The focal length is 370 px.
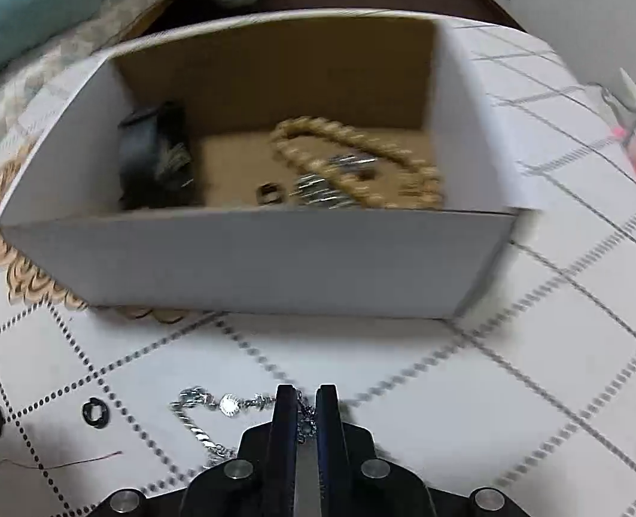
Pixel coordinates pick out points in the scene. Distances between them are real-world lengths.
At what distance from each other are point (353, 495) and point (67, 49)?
1.988 feet

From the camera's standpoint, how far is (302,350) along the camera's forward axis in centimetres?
14.1

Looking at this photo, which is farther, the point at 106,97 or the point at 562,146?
the point at 562,146

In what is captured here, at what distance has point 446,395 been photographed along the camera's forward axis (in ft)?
0.416

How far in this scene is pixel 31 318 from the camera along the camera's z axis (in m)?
0.158

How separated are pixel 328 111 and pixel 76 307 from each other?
17.0 centimetres

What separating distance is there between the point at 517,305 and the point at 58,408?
0.707ft

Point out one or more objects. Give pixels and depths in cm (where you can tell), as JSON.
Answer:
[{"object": "small dark ring", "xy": [96, 413]}, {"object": "open cardboard box", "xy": [261, 261], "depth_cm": 11.1}, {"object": "white table", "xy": [548, 374], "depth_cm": 12.6}, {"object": "silver chain", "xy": [230, 405]}, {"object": "thick gold beaded necklace", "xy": [356, 159]}]

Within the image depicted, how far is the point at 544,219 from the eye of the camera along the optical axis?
0.165m

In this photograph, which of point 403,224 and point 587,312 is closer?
point 403,224

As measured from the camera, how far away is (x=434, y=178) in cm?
17.1

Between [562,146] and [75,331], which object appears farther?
[562,146]

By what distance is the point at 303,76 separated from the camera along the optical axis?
0.577 feet

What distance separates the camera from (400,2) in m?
1.325

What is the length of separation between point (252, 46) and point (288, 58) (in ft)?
0.062

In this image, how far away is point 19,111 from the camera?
313 millimetres

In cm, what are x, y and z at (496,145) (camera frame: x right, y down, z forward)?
(5.3, -3.5, 9.8)

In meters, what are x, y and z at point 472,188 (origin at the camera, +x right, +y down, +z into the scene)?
(0.057, -0.027, 0.128)
